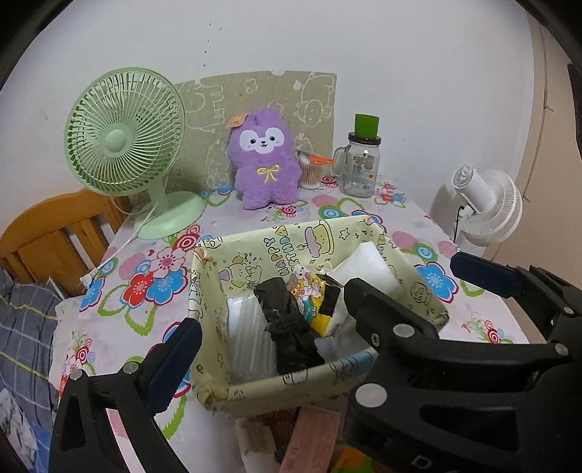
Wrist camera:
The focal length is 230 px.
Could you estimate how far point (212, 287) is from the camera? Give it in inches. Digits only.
8.6
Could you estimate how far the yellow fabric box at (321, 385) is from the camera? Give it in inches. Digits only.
4.5
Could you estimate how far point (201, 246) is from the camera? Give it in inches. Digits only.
8.4
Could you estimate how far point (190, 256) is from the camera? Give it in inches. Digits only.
13.7
